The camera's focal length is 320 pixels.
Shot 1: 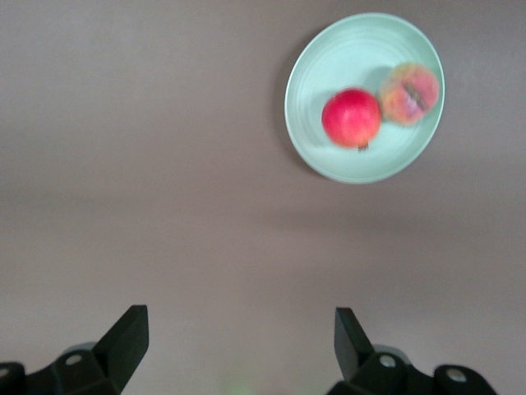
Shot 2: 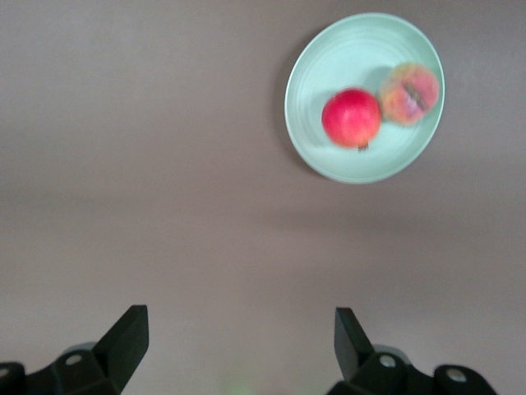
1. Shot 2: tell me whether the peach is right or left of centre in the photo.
right
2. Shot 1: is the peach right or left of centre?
right
